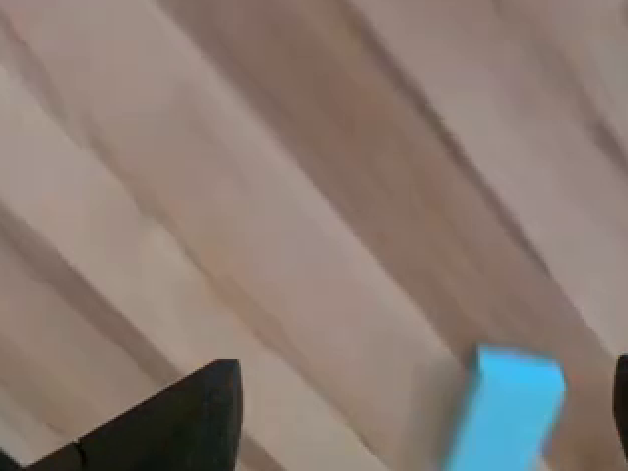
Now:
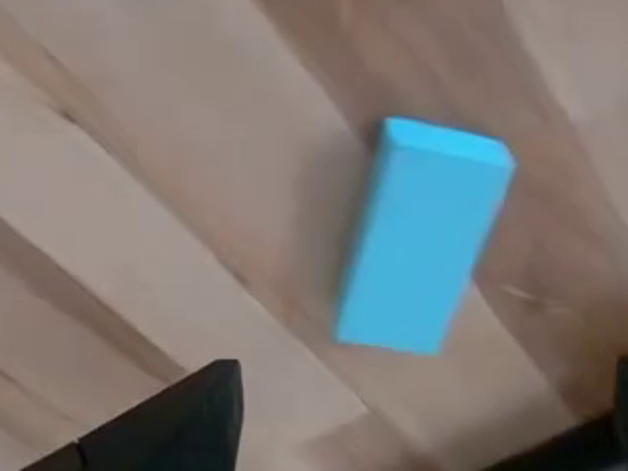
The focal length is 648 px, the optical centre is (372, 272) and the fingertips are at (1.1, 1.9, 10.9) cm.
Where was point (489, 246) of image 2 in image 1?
[552, 435]
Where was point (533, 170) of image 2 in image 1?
[581, 390]
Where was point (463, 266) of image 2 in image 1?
[533, 445]
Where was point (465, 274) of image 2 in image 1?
[535, 451]
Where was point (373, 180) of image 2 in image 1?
[468, 392]
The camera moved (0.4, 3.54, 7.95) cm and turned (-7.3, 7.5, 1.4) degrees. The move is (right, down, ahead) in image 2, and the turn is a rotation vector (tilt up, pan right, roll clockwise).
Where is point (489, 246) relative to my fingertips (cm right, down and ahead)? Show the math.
Same point in image 1: (552, 435)
Lens distortion: small
Corrected for the turn = (552, 435) rotated by (7.3, -7.5, -1.4) degrees = (463, 343)
Disparity in y = 343 - 246 = 97 px
Pixels from centre = 343 - 272 = 71 px
Depth = (focal length * move down - pixels from centre * move ahead) / disparity = (648 * 3.54 - 71 * 7.95) / 97 = (2293.92 - 564.45) / 97 = 1729.47 / 97 = 17.8 cm
Right of the camera = (x - centre x) * depth / focal length = (489 - 372) * 17.8 / 648 = 3.2 cm
Down from the camera = (y - centre y) * depth / focal length = (246 - 272) * 17.8 / 648 = -0.7 cm
Offset = (right, down, depth) - fingertips = (3.2, -0.7, 17.8) - (1.1, 1.9, 10.9) = (2.1, -2.6, 6.9) cm
If I closed now, would that point be between the fingertips? no
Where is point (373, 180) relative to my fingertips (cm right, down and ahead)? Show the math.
Same point in image 1: (468, 392)
Lens distortion: small
Corrected for the turn = (468, 392) rotated by (7.3, -7.5, -1.4) degrees = (383, 306)
Disparity in y = 306 - 180 = 126 px
Pixels from centre = 306 - 272 = 34 px
Depth = (focal length * move down - pixels from centre * move ahead) / disparity = (648 * 3.54 - 34 * 7.95) / 126 = (2293.92 - 270.3) / 126 = 2023.62 / 126 = 16.1 cm
Right of the camera = (x - centre x) * depth / focal length = (373 - 372) * 16.1 / 648 = 0.0 cm
Down from the camera = (y - centre y) * depth / focal length = (180 - 272) * 16.1 / 648 = -2.3 cm
Offset = (right, down, depth) - fingertips = (0.0, -2.3, 16.1) - (1.1, 1.9, 10.9) = (-1.1, -4.2, 5.2) cm
If I closed now, would that point be between the fingertips? no
